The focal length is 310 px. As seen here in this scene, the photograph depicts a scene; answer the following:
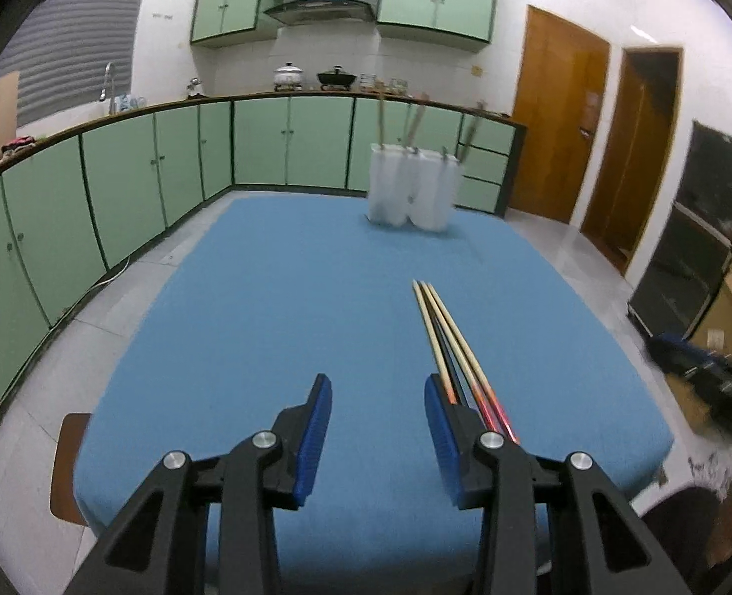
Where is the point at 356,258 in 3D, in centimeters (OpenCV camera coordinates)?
(-1.3, -5.1, 40.0)

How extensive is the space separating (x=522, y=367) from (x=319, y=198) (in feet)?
1.569

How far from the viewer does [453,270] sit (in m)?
0.401

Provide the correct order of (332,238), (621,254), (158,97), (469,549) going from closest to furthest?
(469,549) → (332,238) → (158,97) → (621,254)

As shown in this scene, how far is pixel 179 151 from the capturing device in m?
1.433

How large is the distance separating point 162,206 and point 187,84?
136.2 centimetres

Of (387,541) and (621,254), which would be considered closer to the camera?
(387,541)

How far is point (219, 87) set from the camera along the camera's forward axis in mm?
2166

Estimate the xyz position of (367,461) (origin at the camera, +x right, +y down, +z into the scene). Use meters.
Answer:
(0.001, 0.109, 0.184)

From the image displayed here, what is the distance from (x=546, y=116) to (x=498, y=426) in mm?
2897

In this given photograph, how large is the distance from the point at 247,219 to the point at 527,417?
19.25 inches

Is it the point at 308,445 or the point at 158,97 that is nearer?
the point at 308,445

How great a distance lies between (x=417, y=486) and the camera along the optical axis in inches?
6.70

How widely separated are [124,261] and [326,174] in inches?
58.95

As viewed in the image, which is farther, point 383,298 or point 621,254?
point 621,254

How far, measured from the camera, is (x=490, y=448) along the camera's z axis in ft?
0.231

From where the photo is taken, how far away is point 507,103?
203.1 centimetres

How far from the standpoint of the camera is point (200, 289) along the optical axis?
1.042ft

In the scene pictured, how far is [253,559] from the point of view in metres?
0.039

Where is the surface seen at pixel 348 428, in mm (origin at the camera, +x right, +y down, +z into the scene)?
(-13, 92, 204)

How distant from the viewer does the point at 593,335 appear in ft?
1.038

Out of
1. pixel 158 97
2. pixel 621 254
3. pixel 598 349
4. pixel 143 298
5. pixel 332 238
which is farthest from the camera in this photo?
pixel 621 254

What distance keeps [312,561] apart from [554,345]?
1.024ft
